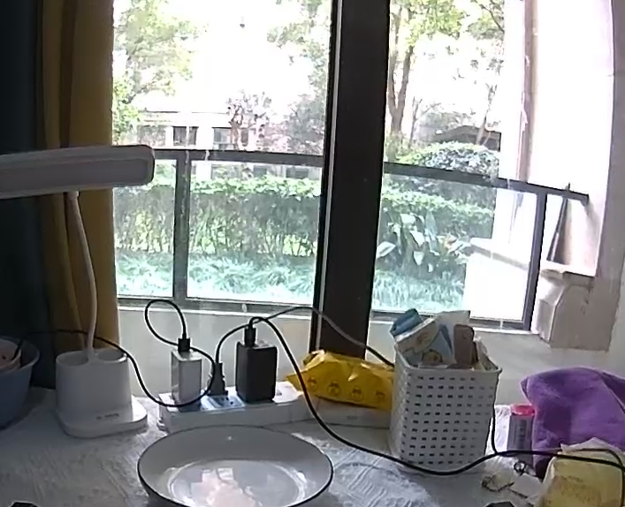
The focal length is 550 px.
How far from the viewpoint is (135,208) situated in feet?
6.835

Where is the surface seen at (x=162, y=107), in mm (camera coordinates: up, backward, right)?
(486, -1680, -471)

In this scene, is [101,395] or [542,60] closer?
[101,395]

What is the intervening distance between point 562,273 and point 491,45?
101.4 centimetres

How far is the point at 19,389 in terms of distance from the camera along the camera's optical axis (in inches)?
20.45

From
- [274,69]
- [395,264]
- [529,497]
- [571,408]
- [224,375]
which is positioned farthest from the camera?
[395,264]

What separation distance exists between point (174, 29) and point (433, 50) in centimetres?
109.1

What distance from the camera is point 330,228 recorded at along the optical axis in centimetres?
71.0

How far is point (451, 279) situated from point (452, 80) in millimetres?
854

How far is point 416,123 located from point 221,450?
1.906 m

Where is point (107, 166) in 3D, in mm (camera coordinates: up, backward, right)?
(84, -468, -183)

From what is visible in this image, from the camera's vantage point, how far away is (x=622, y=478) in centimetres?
39.3

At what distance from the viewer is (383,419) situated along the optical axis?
2.054ft

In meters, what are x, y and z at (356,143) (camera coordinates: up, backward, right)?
(0.144, -0.700, 0.058)

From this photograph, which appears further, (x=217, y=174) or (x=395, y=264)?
(x=395, y=264)

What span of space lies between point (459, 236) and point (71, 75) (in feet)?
6.443

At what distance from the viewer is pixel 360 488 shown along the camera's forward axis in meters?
0.490

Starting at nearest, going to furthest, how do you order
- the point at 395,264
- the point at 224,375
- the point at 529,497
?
the point at 529,497
the point at 224,375
the point at 395,264

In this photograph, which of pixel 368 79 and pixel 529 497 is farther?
pixel 368 79

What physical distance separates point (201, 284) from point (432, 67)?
1.319 meters

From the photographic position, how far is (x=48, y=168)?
44.4 centimetres

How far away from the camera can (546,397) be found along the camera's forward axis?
570 millimetres

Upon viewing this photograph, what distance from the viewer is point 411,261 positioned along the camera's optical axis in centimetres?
229.6
